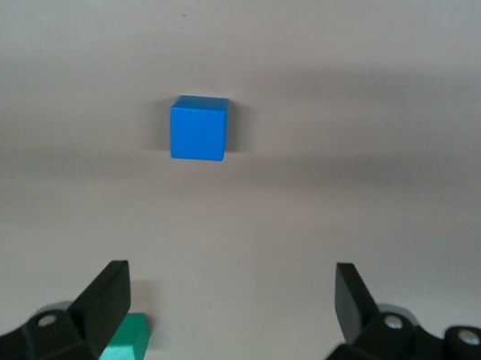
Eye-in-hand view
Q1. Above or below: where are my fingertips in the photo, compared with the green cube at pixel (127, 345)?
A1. Above

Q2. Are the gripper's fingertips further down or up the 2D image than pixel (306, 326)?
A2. Up

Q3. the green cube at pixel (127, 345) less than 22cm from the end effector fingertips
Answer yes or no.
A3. No

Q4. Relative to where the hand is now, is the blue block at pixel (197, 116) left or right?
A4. left

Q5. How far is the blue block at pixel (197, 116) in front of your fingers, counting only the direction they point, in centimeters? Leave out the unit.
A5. 16

